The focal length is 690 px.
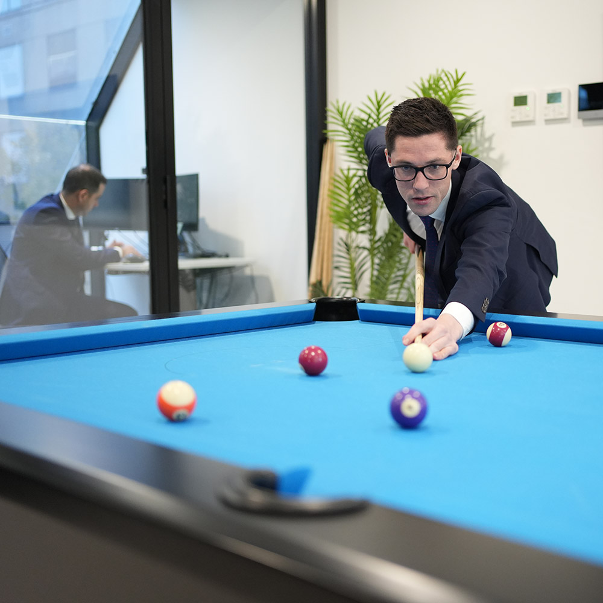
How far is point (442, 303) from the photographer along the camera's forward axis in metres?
2.61

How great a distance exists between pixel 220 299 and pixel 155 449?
4035 mm

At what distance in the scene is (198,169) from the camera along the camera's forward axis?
4.61 meters

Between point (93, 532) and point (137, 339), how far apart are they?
3.79ft

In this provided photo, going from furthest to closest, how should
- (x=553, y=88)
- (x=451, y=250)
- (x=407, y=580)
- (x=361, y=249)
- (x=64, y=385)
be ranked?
(x=361, y=249) > (x=553, y=88) > (x=451, y=250) > (x=64, y=385) > (x=407, y=580)

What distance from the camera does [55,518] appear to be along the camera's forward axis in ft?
2.62

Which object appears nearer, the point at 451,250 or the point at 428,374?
the point at 428,374

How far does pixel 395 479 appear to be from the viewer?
804 millimetres

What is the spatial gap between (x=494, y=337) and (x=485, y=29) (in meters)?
3.24

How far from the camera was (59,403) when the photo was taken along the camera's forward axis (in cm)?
121

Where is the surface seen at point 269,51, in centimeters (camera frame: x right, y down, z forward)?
(-23, -182, 506)

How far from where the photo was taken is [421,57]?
186 inches

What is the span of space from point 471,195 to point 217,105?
2.83 meters

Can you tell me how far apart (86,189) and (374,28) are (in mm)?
2405

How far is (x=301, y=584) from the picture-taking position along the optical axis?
0.57m

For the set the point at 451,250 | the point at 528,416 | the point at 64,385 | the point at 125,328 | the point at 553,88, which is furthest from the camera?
the point at 553,88

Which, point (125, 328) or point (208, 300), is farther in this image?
point (208, 300)

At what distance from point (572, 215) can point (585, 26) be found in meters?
1.09

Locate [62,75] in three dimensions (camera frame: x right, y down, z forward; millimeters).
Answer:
(-1308, -1239, 3801)

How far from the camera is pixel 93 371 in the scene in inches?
59.7

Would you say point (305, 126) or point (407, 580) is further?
point (305, 126)

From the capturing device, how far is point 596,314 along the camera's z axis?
4211 millimetres

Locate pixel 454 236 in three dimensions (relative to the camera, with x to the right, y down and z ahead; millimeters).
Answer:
(529, -224, 2402)
